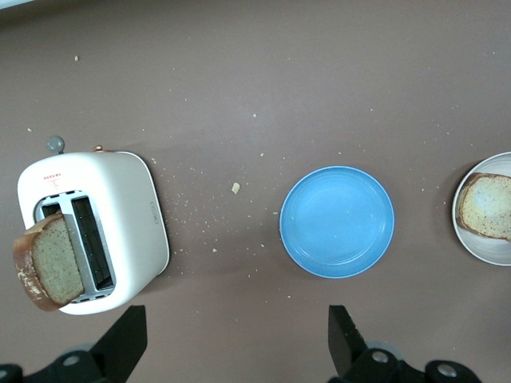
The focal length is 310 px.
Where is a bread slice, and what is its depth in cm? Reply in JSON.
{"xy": [45, 259], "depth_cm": 35.8}
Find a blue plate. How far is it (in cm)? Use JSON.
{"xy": [338, 213], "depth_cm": 55.1}
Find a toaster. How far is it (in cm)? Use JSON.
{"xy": [101, 189], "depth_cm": 40.4}
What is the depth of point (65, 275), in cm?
38.6
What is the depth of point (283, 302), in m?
0.577
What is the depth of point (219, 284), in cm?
57.7
